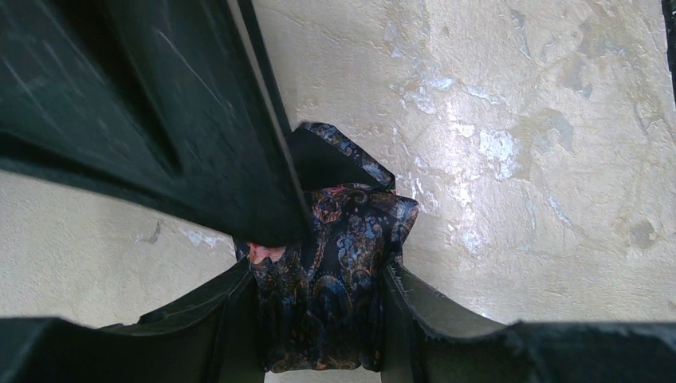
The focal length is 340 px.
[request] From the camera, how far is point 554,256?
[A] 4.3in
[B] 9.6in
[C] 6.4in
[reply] [C] 6.4in
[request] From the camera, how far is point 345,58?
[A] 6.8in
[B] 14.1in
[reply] [A] 6.8in
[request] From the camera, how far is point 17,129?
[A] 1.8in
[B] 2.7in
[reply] [B] 2.7in
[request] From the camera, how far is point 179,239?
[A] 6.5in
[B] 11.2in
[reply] [A] 6.5in
